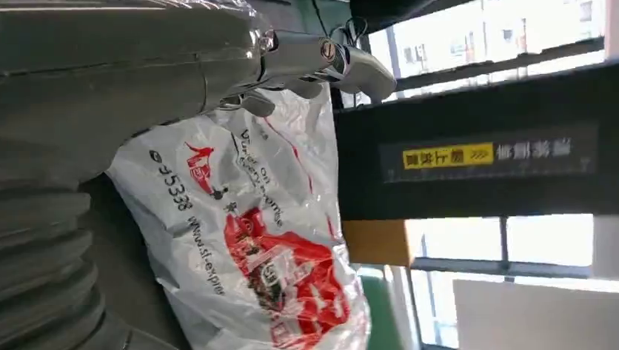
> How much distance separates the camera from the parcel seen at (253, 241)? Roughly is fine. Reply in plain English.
Depth: 181 mm.
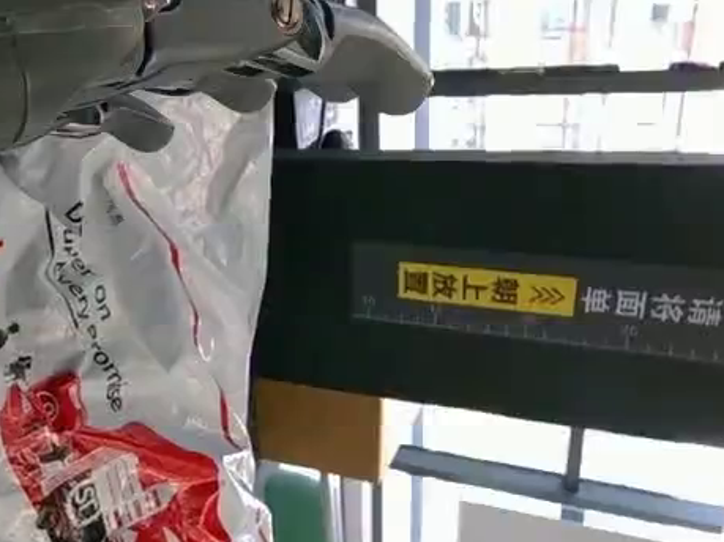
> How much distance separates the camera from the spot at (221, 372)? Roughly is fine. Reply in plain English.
Depth: 224 mm.
